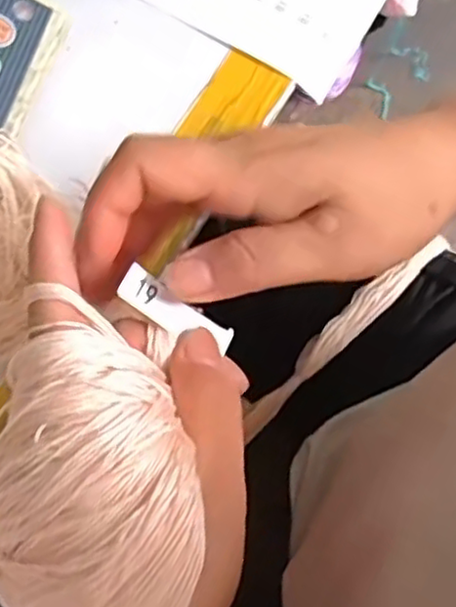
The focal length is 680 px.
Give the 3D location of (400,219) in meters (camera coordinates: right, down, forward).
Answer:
(0.061, -0.031, 0.246)

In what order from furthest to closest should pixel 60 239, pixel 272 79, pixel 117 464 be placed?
pixel 272 79 > pixel 60 239 > pixel 117 464

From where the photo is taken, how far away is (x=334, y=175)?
23.6 cm

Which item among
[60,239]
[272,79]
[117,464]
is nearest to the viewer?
[117,464]

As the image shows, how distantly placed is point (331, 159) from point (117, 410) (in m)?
0.113

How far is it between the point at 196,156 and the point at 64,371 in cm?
8.7

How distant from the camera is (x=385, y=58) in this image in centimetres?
115.6

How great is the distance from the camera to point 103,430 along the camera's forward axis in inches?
7.95

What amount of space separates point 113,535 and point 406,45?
1135mm

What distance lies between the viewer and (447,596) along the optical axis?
0.735 ft

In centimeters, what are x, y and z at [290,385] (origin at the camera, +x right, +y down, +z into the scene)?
(4.3, 5.7, 49.0)

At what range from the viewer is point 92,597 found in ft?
0.664

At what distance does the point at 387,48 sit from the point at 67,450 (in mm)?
1116

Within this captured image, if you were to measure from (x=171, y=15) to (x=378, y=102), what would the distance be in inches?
32.44

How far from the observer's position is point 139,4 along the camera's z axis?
0.413 meters

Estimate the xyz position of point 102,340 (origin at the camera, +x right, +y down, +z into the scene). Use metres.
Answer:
(-0.041, 0.012, 0.220)

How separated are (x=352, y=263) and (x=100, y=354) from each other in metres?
0.092

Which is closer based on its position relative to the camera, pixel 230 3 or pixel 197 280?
pixel 197 280

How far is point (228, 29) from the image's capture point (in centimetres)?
41.1

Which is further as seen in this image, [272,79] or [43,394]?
[272,79]

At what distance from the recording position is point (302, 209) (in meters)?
0.236

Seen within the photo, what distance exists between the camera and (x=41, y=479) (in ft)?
0.660
